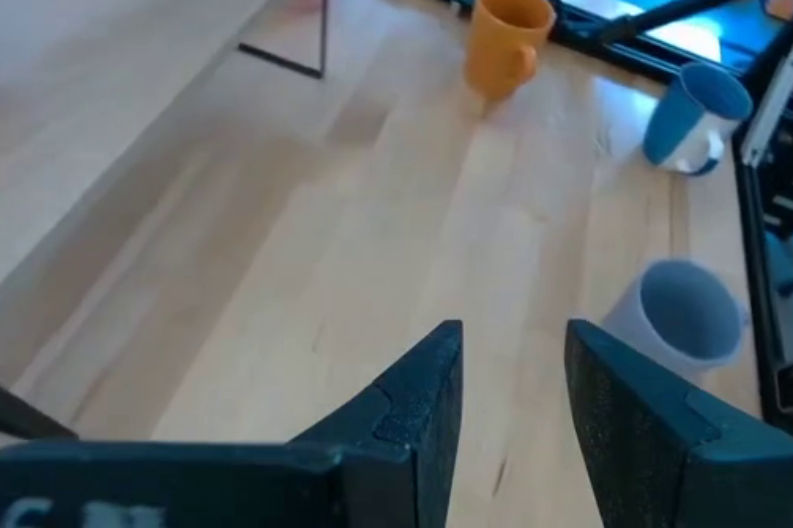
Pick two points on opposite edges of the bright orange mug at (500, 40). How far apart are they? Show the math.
Physical size ≈ 8.0 cm
Edge pixels: (470, 35), (538, 48)
Apparent size = √((538 - 470)² + (48 - 35)²) = 69 px
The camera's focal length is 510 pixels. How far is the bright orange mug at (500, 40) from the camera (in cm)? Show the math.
Distance from the camera = focal length × physical size / apparent size = 510 × 8.0 / 69 = 59.1 cm
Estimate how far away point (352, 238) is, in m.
0.459
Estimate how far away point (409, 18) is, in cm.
66.2
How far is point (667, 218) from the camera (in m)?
0.582
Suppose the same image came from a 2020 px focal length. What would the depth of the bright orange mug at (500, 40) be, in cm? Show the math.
Distance from the camera = focal length × physical size / apparent size = 2020 × 8.0 / 69 = 234.2 cm
